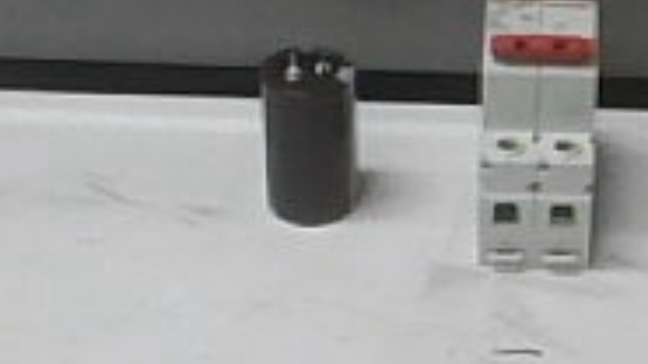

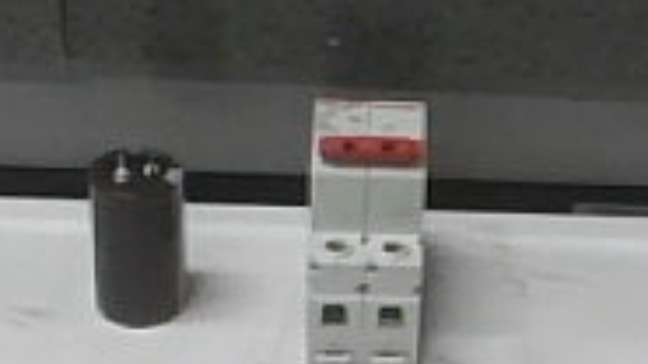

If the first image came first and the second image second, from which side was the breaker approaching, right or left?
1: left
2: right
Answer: 2: right
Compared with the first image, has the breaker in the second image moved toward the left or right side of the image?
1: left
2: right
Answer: 1: left
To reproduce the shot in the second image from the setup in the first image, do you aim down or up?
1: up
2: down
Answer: 1: up
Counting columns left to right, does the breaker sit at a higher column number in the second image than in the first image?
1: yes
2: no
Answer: 2: no
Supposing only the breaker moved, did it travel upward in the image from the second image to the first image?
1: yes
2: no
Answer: 1: yes
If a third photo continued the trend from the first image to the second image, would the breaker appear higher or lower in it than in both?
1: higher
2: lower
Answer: 2: lower
